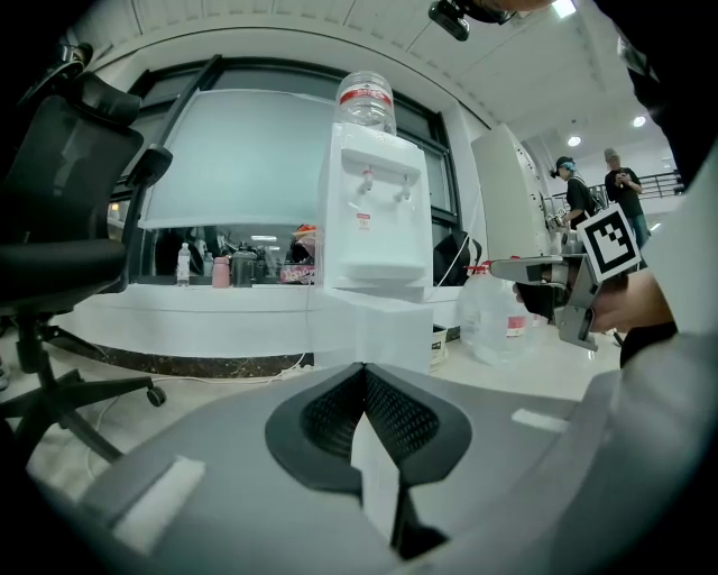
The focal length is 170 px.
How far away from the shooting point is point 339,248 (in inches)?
14.14

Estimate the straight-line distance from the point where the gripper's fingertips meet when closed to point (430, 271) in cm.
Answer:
38.6

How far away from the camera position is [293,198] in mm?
967

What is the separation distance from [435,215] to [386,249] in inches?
48.49

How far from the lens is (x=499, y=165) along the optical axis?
40.00 inches

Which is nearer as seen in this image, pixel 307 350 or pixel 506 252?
pixel 307 350

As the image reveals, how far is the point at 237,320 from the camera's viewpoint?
1.893ft

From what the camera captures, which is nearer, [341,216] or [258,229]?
[341,216]

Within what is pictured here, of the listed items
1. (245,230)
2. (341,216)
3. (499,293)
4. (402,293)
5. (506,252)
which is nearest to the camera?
(341,216)

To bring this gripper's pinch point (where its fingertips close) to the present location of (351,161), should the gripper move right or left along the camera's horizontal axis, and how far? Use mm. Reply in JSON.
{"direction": "left", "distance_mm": 33}

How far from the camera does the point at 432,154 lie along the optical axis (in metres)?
1.451

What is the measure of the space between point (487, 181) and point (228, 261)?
1.956 metres

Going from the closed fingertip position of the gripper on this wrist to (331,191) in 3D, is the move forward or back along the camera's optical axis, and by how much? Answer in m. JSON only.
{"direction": "forward", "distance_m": 0.235}

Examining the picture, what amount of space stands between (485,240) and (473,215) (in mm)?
247

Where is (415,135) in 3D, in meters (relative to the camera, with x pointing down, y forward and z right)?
(-1.402, 1.250, 0.509)

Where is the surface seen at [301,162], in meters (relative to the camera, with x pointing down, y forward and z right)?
(-0.823, 0.964, -0.407)

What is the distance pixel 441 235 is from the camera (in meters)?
1.576

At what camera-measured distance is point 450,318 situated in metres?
1.042

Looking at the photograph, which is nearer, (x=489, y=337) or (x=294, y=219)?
(x=489, y=337)

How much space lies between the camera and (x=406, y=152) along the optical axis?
40.9cm

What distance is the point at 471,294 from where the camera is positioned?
889 mm

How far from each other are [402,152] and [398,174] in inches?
2.66

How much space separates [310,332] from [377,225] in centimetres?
52.2

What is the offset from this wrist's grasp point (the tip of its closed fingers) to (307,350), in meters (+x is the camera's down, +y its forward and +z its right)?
(0.238, 0.581, -0.241)

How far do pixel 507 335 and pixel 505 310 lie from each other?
0.383 feet

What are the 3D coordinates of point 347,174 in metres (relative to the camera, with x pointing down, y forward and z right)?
(-0.276, 0.383, -0.036)

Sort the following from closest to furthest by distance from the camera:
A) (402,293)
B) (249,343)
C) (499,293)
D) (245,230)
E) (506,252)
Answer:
1. (402,293)
2. (249,343)
3. (499,293)
4. (245,230)
5. (506,252)
